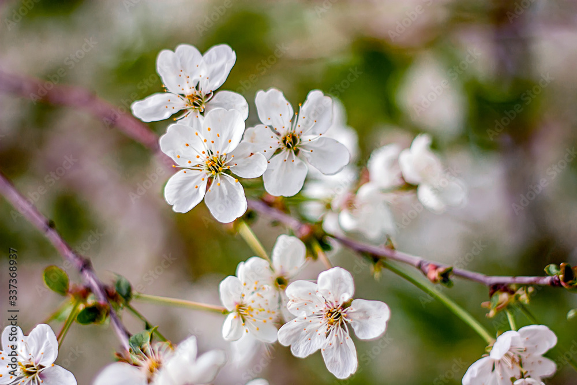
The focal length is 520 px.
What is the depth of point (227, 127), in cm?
11.3
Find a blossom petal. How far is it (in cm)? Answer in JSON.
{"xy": [157, 107], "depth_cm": 12.7}
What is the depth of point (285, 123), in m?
0.12
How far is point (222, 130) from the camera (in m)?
0.11
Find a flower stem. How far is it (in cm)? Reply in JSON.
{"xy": [445, 302], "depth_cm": 11.7}
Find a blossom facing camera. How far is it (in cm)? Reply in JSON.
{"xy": [191, 85], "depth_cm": 12.6}
